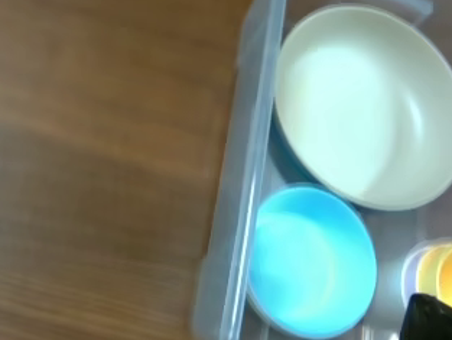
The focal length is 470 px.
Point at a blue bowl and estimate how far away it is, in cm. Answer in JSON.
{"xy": [312, 262], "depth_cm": 41.5}
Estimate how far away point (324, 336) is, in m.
0.357
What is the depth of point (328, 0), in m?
0.472
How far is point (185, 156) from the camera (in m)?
0.450
